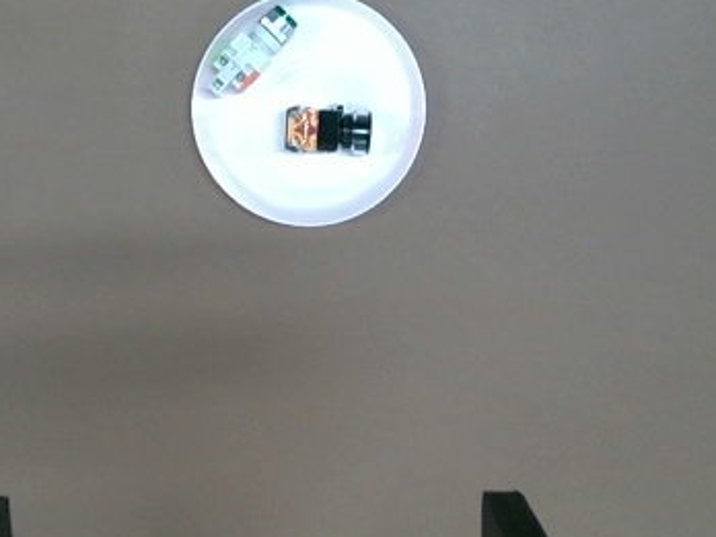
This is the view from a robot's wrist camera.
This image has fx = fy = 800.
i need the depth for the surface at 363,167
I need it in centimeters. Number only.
64.5
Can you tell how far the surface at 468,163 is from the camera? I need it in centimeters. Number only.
65.1
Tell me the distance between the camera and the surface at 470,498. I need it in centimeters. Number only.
70.6
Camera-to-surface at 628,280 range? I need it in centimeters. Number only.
67.6
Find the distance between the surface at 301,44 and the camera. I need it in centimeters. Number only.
62.5
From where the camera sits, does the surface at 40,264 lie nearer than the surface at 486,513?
nope
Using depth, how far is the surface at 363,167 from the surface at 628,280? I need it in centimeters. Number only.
23.9
